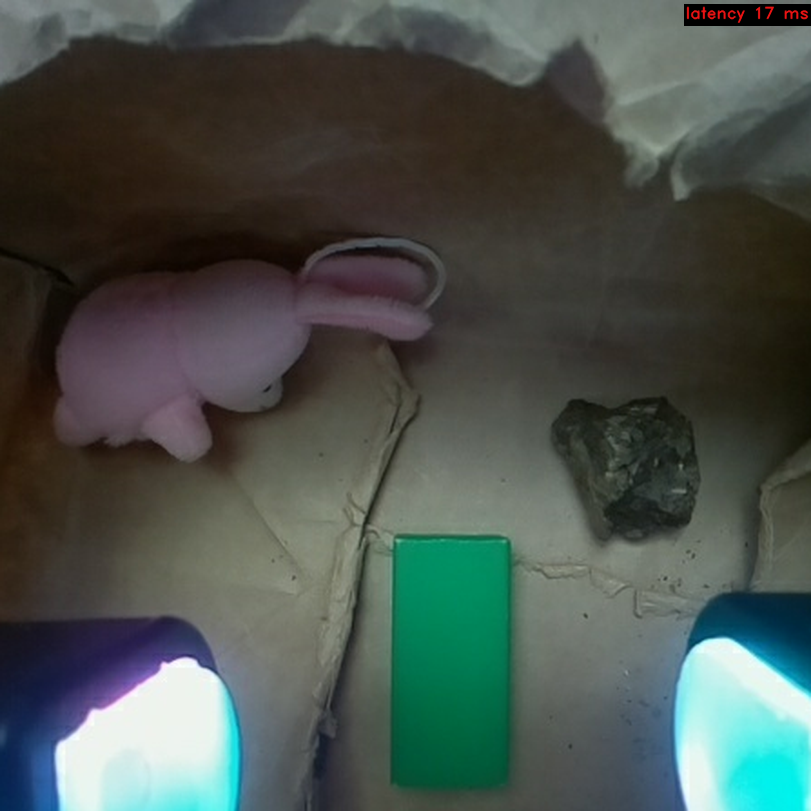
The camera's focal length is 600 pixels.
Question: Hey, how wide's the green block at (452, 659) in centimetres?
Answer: 3.1

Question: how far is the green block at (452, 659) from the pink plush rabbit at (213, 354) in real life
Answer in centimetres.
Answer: 9.8

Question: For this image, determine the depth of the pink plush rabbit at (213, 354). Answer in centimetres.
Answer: 14.3

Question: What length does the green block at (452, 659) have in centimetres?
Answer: 6.5

